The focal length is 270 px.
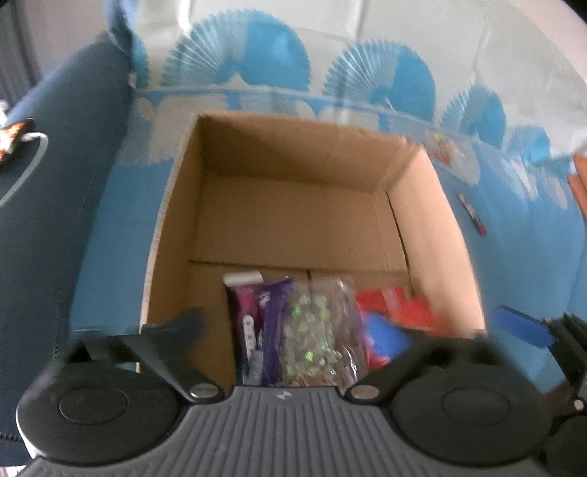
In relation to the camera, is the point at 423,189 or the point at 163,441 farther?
the point at 423,189

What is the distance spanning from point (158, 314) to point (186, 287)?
9.1 centimetres

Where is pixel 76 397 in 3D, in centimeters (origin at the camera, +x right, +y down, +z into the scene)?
(-5.2, 3.8, 4.4)

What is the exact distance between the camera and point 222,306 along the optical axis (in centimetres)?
27.4

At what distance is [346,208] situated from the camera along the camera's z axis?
0.36m

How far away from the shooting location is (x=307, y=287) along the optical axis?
29.5 centimetres

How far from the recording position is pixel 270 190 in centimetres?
35.7

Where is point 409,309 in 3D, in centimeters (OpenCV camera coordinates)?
(13.0, 6.8, 26.1)

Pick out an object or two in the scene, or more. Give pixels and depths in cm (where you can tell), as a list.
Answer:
- phone (13, 139)
- red packet (403, 308): 26.1 cm
- dark magenta packet (243, 312): 26.1 cm
- purple wrapper (273, 323): 24.9 cm
- cardboard box (293, 219): 34.1 cm
- dark blue armrest (55, 183): 22.7 cm

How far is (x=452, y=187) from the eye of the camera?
46.9 centimetres

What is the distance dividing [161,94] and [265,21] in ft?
0.76

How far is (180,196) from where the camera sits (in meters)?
0.24

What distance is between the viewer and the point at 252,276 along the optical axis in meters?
0.29

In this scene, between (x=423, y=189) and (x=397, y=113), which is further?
(x=397, y=113)

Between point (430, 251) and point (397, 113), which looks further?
point (397, 113)

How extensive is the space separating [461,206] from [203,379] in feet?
1.77

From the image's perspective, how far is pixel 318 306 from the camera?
0.924ft

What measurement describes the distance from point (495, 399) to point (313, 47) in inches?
21.31
